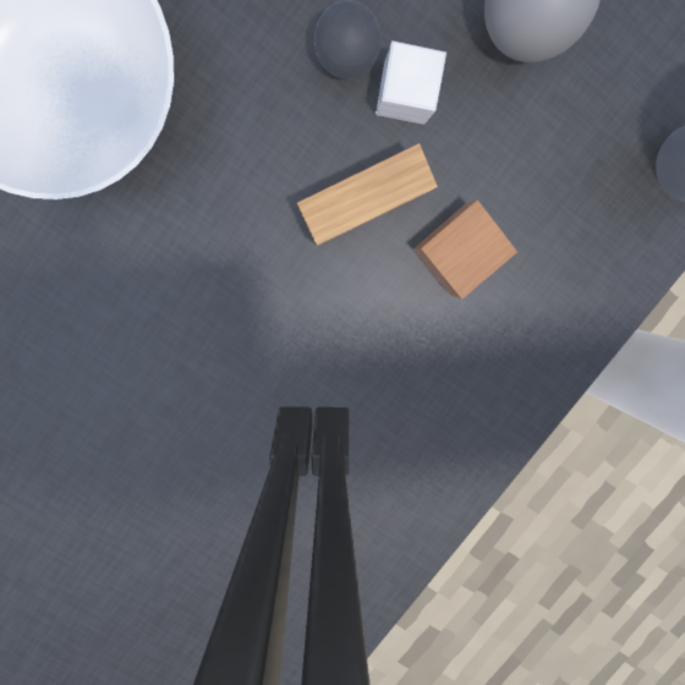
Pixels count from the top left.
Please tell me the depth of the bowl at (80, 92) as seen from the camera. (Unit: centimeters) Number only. 32.1
